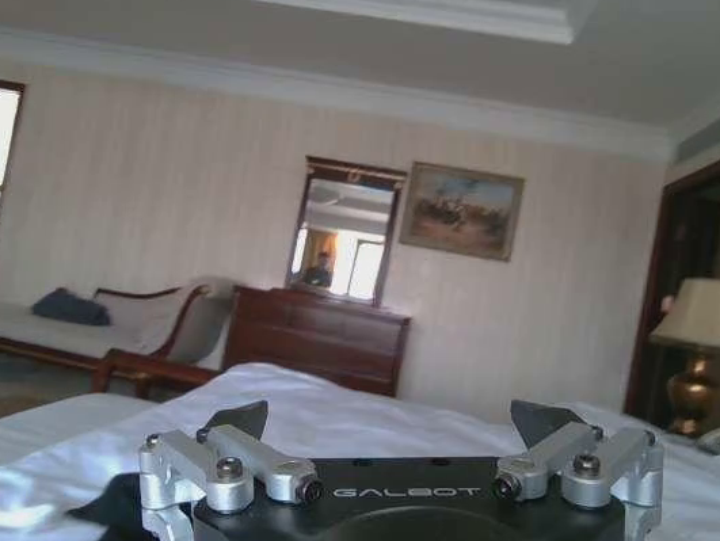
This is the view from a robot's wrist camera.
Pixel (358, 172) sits 367 cm from the camera.
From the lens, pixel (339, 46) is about 328 cm away.
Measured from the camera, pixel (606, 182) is 359 cm away.
